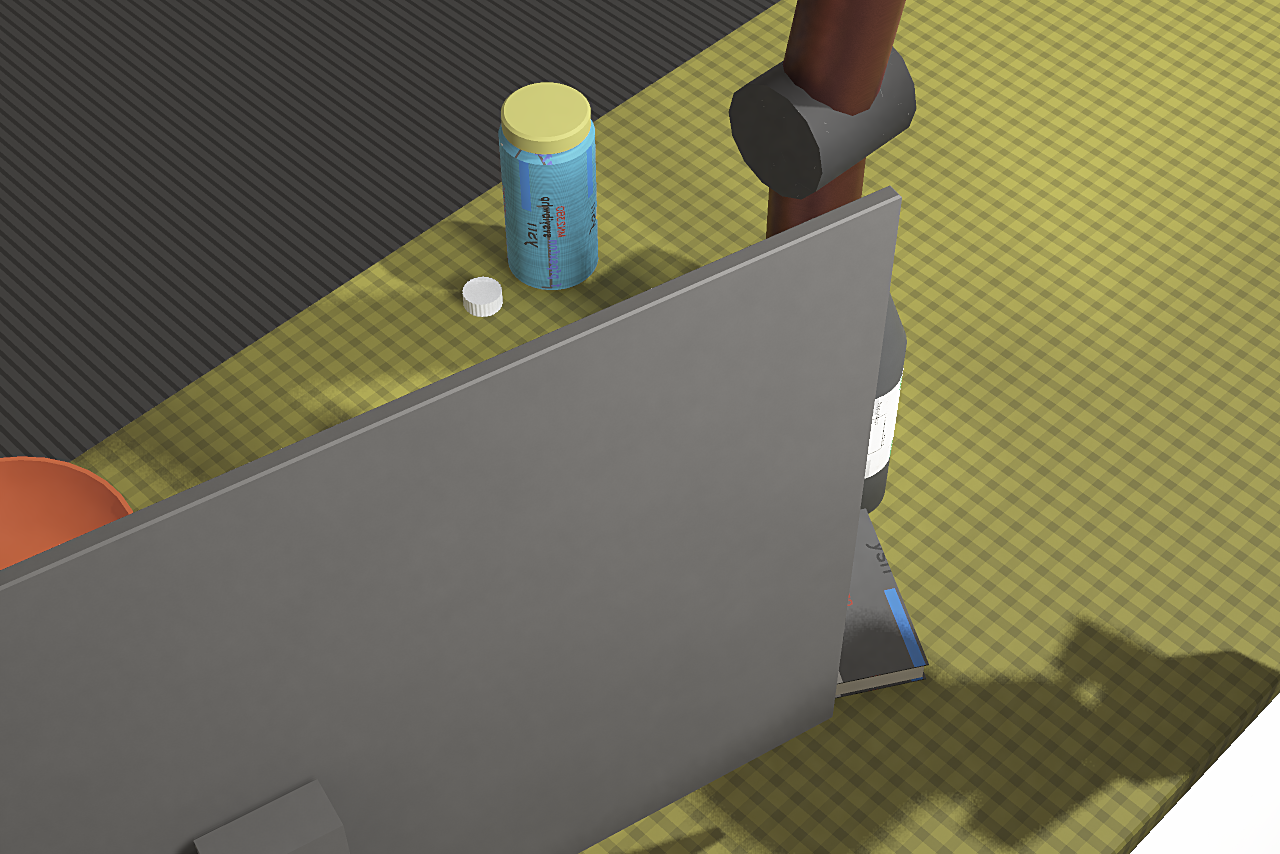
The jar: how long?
About 0.5 ft.
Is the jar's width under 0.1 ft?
Nope.
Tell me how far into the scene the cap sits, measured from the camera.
It's roughly 4.5 ft from the lens.
